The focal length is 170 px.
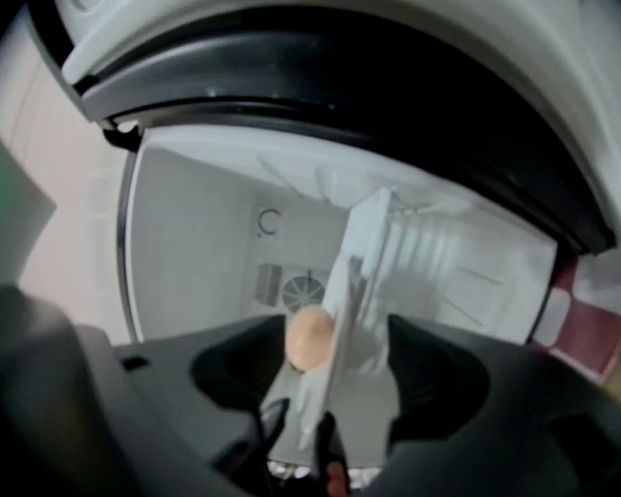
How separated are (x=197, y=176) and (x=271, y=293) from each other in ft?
0.774

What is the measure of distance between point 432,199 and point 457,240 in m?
0.221

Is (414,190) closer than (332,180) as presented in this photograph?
Yes

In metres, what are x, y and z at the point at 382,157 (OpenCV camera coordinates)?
(0.039, -0.050, 0.080)

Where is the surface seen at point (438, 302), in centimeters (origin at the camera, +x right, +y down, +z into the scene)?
(23.5, 10.5, 25.6)

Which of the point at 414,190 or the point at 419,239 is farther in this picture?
the point at 419,239

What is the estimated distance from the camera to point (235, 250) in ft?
0.927

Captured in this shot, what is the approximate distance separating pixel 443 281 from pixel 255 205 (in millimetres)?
376

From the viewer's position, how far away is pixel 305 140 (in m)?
0.081

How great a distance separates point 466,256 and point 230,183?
1.235 ft

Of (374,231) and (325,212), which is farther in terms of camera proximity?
(325,212)

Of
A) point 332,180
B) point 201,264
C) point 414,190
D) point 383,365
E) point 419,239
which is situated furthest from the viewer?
point 383,365

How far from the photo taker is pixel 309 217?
28.8cm

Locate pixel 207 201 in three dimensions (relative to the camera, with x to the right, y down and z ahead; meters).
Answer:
(-0.125, -0.055, 0.186)

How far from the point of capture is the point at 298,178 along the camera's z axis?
145mm

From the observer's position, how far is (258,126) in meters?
0.077

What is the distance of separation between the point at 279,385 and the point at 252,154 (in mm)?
372

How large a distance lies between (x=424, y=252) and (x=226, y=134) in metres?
0.340

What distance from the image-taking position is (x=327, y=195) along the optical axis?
19.5 cm

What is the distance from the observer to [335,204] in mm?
256

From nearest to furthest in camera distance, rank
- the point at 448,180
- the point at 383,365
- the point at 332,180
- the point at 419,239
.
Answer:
the point at 448,180
the point at 332,180
the point at 419,239
the point at 383,365

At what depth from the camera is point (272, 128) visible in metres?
0.077

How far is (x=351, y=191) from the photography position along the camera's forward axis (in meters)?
0.147
